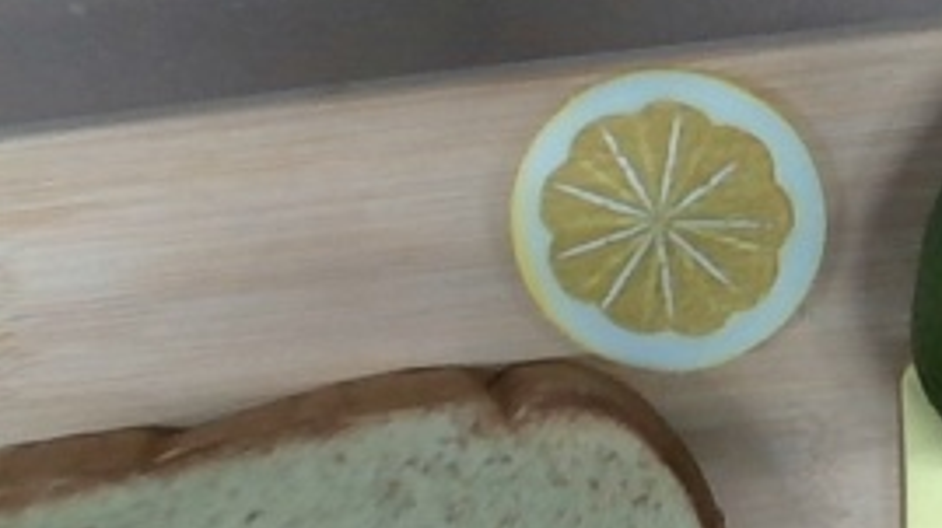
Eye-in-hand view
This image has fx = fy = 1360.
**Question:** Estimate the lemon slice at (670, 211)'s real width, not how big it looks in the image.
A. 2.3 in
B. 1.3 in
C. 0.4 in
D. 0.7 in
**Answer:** A

